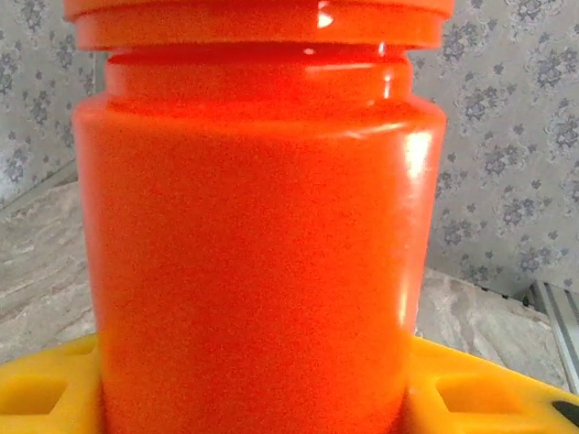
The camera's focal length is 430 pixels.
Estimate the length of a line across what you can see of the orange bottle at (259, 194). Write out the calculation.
Actual size ≈ 4.8 cm
Opposite edges: (82, 194), (433, 194)
Apparent size = 433 - 82 = 351 px
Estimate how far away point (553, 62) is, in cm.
51.2
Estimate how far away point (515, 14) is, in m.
0.501
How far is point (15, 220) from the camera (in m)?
0.544
